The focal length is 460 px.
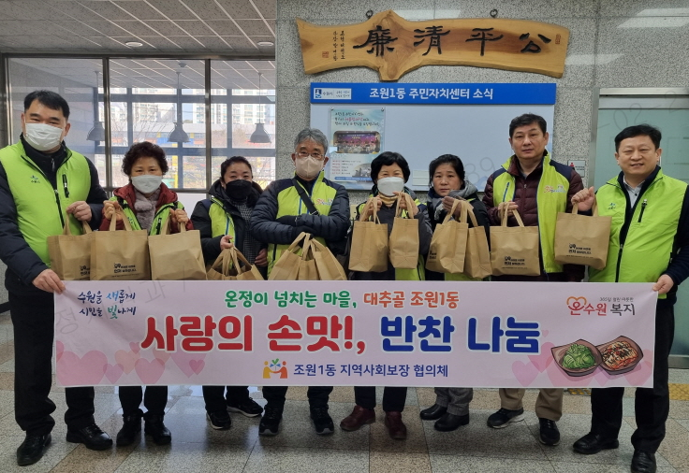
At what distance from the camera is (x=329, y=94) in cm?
364

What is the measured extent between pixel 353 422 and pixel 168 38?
17.8 ft

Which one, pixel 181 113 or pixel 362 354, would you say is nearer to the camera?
pixel 362 354

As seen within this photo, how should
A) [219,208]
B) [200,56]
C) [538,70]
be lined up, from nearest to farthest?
[219,208], [538,70], [200,56]

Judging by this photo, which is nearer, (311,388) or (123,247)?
(123,247)

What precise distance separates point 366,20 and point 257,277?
7.86ft

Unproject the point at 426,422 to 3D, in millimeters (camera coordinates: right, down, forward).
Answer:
(503, 1146, 2795)

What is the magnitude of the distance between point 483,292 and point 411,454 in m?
0.96

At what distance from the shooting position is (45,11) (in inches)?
197

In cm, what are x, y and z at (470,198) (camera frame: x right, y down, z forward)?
(69, -21, 248)

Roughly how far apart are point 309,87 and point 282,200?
4.95 feet

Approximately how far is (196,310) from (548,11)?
3.35 metres

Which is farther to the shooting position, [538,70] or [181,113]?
[181,113]

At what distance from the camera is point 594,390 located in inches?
95.8

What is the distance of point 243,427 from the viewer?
268 centimetres

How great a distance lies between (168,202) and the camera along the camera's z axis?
8.00 feet

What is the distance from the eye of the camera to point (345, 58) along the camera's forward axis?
3.60 m

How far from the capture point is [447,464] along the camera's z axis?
90.7 inches

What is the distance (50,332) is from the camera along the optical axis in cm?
233

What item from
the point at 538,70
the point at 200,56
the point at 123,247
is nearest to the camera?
the point at 123,247

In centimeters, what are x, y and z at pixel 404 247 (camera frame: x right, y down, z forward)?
(29, 5, 215)

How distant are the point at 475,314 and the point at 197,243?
1.38 meters

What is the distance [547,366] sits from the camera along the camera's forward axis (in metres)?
2.18
